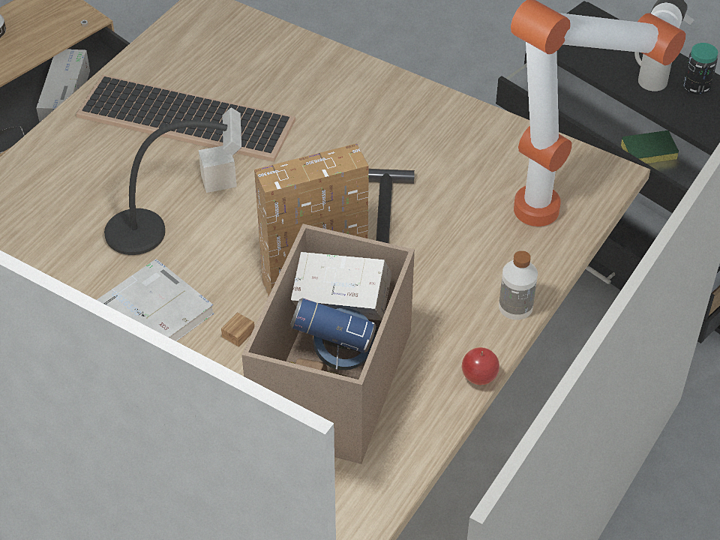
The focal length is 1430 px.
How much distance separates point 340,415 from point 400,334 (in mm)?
231

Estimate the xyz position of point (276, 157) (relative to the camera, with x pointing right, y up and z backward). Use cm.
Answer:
(-16.9, 22.6, -287.9)

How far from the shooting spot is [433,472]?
237.9cm

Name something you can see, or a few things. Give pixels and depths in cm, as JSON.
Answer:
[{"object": "bottle", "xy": [518, 287], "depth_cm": 253.3}, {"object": "block", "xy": [238, 329], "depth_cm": 254.8}]

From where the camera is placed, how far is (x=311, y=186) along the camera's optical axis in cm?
243.2

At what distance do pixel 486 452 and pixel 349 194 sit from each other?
3.104ft

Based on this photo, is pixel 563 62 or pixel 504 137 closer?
pixel 504 137

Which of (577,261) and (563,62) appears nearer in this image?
(577,261)

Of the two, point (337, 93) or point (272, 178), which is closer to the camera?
point (272, 178)

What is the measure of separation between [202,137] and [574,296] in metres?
1.093

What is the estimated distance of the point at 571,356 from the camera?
3378mm

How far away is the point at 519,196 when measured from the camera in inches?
108.67

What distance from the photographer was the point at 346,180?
2.452 metres

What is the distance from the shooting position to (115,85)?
118.03 inches

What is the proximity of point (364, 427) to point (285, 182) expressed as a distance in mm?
435

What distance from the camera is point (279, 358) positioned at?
2.478 m

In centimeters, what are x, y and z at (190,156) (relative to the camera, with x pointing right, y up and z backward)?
(-34.3, 22.9, -288.1)

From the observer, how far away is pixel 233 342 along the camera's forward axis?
255.5 cm
